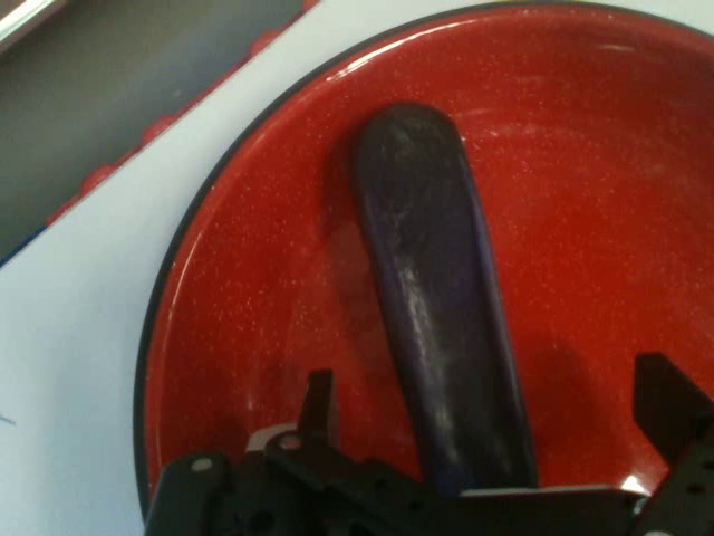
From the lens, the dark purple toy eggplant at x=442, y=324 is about seven inches away.
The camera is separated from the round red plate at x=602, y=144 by nine inches.
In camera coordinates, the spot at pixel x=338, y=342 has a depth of nine inches.
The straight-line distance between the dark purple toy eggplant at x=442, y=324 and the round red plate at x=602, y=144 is four inches.
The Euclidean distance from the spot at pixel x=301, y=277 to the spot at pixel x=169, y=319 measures two inches.
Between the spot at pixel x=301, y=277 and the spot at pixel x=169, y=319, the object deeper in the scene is the spot at pixel x=301, y=277.
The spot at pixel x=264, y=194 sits eight inches from the camera.
